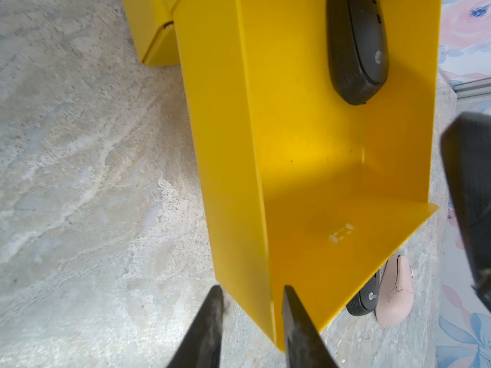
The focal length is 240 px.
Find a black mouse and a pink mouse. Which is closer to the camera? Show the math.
Black mouse: pixel (356, 30), depth ≈ 17.3 cm
Pink mouse: pixel (396, 290), depth ≈ 38.0 cm
Compare the depths: 17.3 < 38.0
Answer: black mouse
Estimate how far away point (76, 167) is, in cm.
16.1
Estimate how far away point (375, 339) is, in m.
0.39
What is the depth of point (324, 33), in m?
0.19
